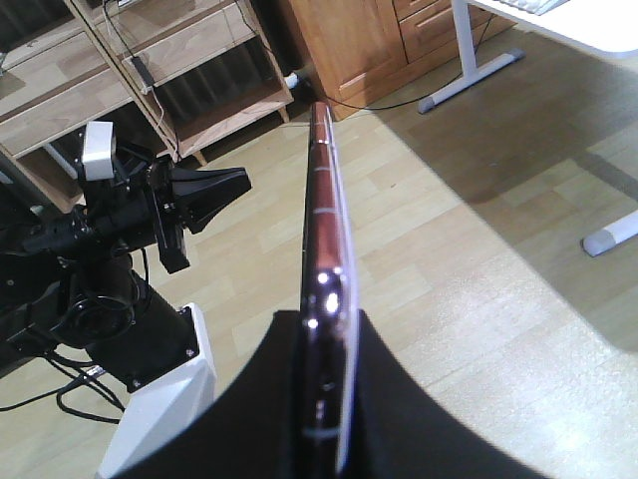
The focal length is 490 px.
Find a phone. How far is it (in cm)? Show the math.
Location: (329, 338)
Opposite edges: (301, 289), (356, 292)
Apparent span = √((356 - 301)² + (292 - 289)²) = 55 px
Real span ≈ 1.0 cm
Depth = focal length · real span / apparent span = 490 · 1.0 / 55 = 8.9 cm
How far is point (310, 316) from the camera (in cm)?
9.0
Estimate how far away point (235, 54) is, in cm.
243.7
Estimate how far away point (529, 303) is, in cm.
130.4
